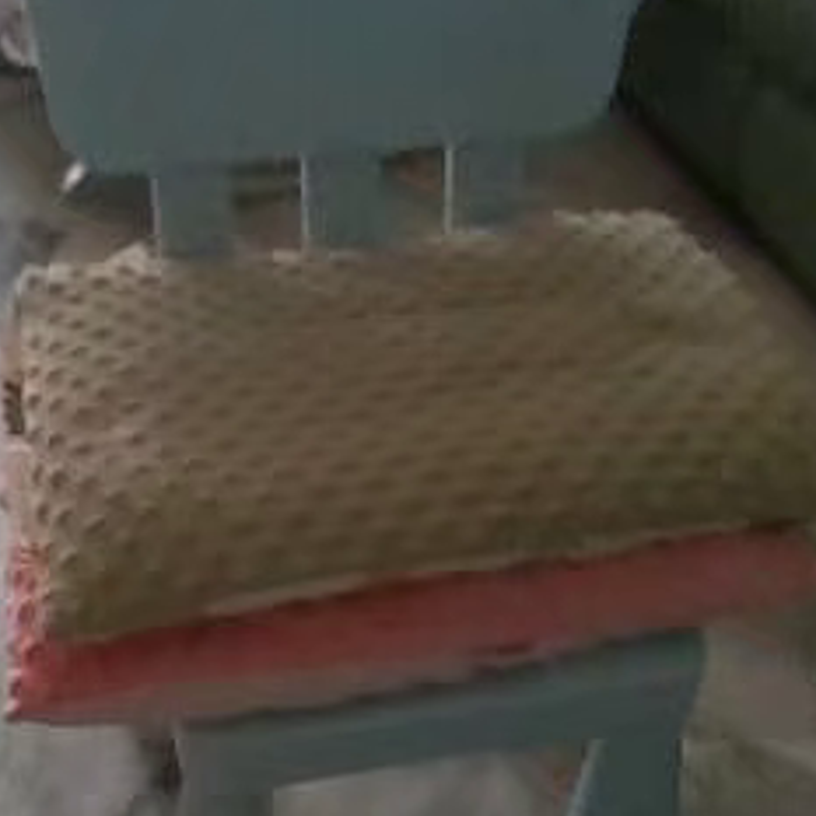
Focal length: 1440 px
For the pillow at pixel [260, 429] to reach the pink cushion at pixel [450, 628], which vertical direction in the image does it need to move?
down
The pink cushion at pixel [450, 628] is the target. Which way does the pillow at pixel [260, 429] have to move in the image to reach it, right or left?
right
